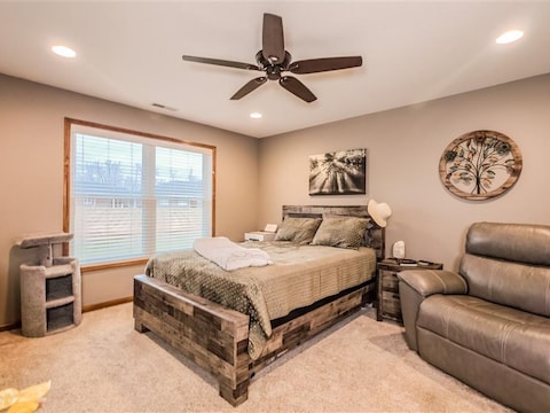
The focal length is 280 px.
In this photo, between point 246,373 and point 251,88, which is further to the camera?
point 251,88

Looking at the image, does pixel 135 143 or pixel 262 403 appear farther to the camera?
pixel 135 143

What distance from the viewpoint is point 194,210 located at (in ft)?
14.8

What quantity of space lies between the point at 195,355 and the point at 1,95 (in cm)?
314

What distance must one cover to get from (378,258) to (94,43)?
11.9 feet

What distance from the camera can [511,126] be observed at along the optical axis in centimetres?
276

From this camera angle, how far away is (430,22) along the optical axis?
1.90m

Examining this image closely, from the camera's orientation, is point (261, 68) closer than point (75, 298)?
Yes

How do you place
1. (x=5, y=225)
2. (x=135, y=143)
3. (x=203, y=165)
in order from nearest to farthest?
(x=5, y=225) < (x=135, y=143) < (x=203, y=165)

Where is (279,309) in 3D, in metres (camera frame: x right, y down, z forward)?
(0.03, 0.76, 2.10)

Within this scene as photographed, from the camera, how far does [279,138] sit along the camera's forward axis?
16.5 feet

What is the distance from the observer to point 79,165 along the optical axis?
3398 mm

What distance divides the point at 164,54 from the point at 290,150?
8.92 ft

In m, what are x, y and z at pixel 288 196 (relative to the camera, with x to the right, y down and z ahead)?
(0.24, -0.17, 4.87)

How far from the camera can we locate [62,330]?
289 cm

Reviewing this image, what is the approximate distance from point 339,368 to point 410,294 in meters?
0.86

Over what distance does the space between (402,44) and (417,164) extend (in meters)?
1.65

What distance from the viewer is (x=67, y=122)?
3259mm

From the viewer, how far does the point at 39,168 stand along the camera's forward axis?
311 cm

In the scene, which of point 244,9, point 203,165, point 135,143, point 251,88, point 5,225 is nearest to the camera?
point 244,9

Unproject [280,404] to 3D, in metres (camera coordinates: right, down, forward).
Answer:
(0.04, 1.29, 1.83)

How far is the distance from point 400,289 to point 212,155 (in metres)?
3.41

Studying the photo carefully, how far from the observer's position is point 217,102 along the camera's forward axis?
3504mm
